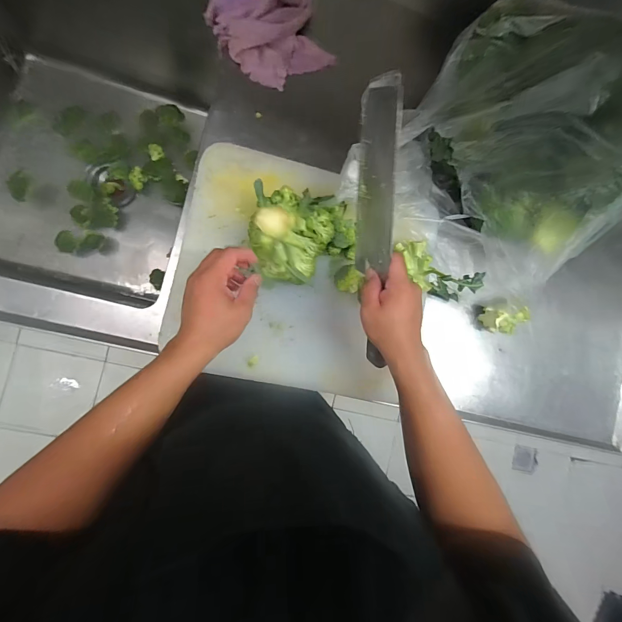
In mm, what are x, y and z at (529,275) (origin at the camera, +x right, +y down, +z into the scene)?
(314, -52, 482)

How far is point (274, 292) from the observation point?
51.1 centimetres

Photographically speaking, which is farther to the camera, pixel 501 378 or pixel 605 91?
pixel 501 378

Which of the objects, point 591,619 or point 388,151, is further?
point 591,619

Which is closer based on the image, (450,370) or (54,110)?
(450,370)

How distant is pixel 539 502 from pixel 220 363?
6.042ft

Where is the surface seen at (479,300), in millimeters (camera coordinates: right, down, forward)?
(291, -19, 579)

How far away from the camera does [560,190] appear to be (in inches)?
17.96

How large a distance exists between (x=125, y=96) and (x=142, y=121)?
0.084m

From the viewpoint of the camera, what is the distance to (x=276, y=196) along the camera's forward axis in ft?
1.478

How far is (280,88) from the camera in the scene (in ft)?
1.811

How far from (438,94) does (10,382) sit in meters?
1.581

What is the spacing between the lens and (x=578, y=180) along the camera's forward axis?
436mm

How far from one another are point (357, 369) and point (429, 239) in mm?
248

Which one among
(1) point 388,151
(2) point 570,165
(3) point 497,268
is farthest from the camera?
(3) point 497,268

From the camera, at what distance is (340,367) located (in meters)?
0.518

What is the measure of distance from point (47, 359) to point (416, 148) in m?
1.413

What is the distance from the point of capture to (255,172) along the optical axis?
19.80 inches

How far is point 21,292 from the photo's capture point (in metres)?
0.476

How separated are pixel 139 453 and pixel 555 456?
1856 mm

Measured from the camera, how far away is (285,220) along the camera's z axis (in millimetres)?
392

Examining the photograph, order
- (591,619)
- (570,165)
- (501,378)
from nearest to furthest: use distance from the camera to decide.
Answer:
(570,165), (501,378), (591,619)

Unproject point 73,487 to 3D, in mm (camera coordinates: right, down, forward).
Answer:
(-202, 150, 286)
